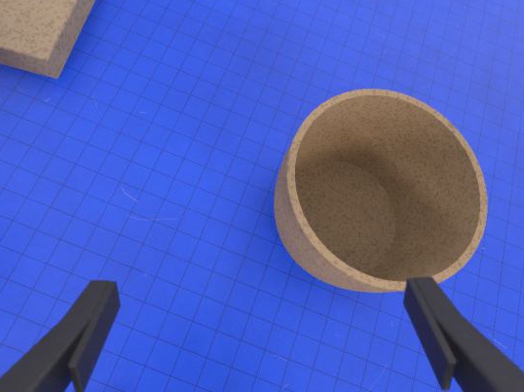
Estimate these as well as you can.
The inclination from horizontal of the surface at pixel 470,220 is 90 degrees.
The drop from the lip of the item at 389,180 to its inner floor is 2.7 inches.
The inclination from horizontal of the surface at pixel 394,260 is 77 degrees.
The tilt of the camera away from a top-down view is 18 degrees.
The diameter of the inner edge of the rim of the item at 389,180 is 3.4 inches.
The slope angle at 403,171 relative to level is 81 degrees.
